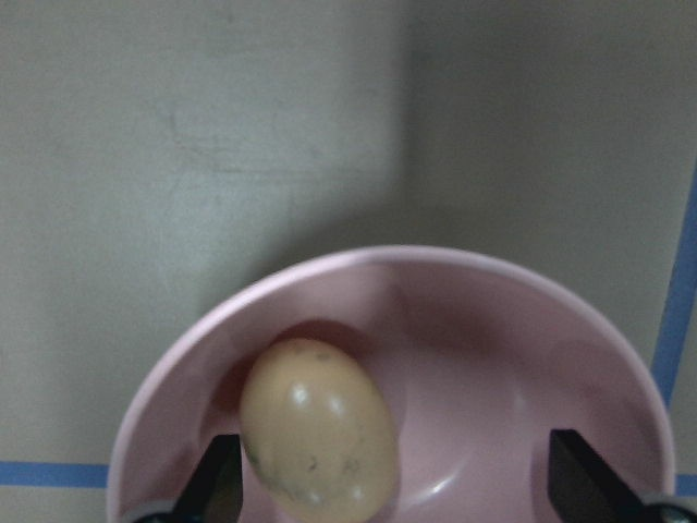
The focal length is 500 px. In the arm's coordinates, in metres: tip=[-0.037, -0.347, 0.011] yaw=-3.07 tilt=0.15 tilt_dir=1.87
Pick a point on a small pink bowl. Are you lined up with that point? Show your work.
Small pink bowl: pixel (490, 360)
Spot straight below the gripper: (390, 444)
Offset right in the picture ~ 0.031 m
Offset up in the picture ~ 0.028 m
Picture right, in the arm's axes = (cos(yaw), sin(yaw)) = (cos(-3.07), sin(-3.07)) = (-0.997, -0.072)
Picture up, in the arm's axes = (-sin(yaw), cos(yaw)) = (0.072, -0.997)
Move = offset right * picture right + offset up * picture up = 0.031 * (-0.997, -0.072) + 0.028 * (0.072, -0.997) = (-0.029, -0.030) m
Target = tip + move = (-0.037, -0.347) + (-0.029, -0.030) = (-0.066, -0.377) m
Distance to move = sqrt((-0.029)**2 + (-0.030)**2) = 0.042 m
Lined up (within 0.02 m)? 0.042 >= 0.02, so no
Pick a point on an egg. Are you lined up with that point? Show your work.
Egg: pixel (315, 441)
Spot straight below the gripper: (390, 444)
Offset right in the picture ~ -0.023 m
Offset up in the picture ~ 0.017 m
Picture right, in the arm's axes = (cos(yaw), sin(yaw)) = (cos(-3.07), sin(-3.07)) = (-0.997, -0.072)
Picture up, in the arm's axes = (-sin(yaw), cos(yaw)) = (0.072, -0.997)
Move = offset right * picture right + offset up * picture up = -0.023 * (-0.997, -0.072) + 0.017 * (0.072, -0.997) = (0.024, -0.015) m
Target = tip + move = (-0.037, -0.347) + (0.024, -0.015) = (-0.013, -0.362) m
Distance to move = sqrt(0.024**2 + (-0.015)**2) = 0.028 m
Lined up (within 0.02 m)? 0.028 >= 0.02, so no
